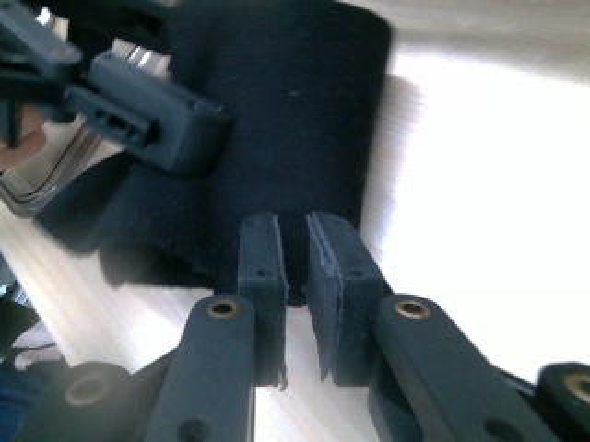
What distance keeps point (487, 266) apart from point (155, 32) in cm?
14.6

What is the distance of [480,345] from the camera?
10.3 cm

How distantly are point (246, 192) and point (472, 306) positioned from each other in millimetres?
67

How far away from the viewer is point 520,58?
12.2 cm

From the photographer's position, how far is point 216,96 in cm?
12.4

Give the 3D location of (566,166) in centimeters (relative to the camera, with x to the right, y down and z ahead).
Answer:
(6.9, -1.4, 10.8)

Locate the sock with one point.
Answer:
(283, 111)

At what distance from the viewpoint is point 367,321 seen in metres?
0.071

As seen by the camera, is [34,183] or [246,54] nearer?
[246,54]

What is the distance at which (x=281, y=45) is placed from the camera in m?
0.116

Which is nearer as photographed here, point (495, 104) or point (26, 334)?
point (495, 104)

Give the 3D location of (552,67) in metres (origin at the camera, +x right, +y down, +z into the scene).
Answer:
(0.071, -0.043, 0.118)

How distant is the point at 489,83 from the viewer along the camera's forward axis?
12.4cm

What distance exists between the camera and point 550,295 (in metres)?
0.101

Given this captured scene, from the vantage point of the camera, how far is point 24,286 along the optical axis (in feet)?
0.623

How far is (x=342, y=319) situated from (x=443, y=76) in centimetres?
9.5
